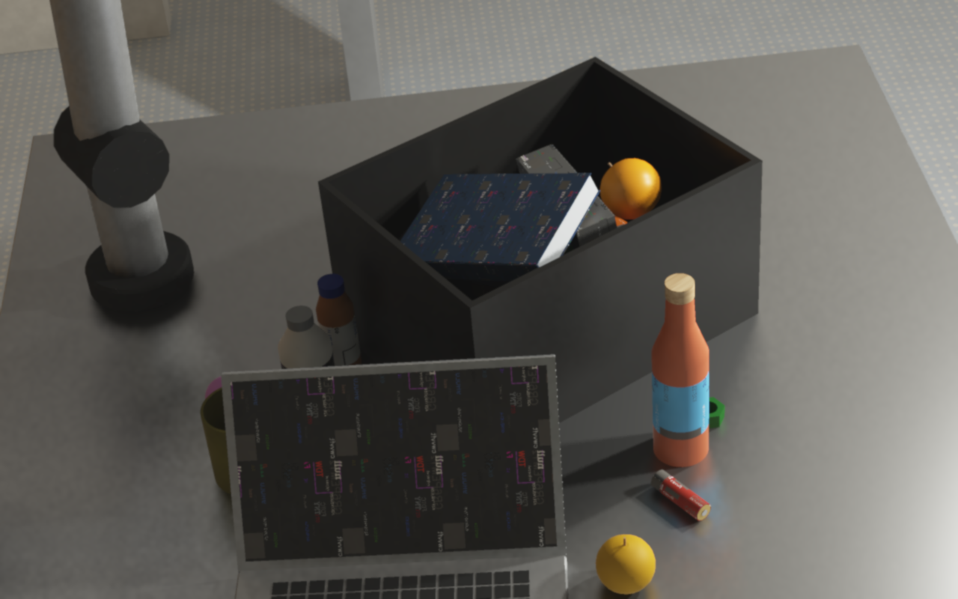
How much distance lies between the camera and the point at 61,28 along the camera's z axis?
2.065m

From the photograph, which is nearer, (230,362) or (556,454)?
(556,454)

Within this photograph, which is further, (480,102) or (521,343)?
(480,102)

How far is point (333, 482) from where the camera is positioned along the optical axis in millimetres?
1879

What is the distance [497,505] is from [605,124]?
0.599 m

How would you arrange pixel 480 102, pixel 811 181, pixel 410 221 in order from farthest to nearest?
pixel 480 102 > pixel 811 181 > pixel 410 221

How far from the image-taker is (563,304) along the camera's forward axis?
6.435 feet

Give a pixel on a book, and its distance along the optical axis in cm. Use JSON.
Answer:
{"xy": [499, 223], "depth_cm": 203.7}

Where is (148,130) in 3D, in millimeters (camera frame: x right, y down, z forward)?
(-389, -199, 2158)

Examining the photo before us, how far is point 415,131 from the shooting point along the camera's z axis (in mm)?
2543

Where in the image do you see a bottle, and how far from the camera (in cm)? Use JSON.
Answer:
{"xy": [680, 379], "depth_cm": 190.9}

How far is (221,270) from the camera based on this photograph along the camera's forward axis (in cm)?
232.5

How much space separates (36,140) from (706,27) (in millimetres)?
2006

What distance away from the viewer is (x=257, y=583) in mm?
1883

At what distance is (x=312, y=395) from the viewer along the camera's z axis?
6.118 ft

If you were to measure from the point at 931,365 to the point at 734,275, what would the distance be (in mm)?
244

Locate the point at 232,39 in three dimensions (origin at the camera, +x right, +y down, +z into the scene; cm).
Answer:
(-58.0, -61.1, 431.1)

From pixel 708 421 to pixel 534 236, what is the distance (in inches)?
10.78

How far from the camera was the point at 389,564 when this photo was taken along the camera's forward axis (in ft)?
6.203
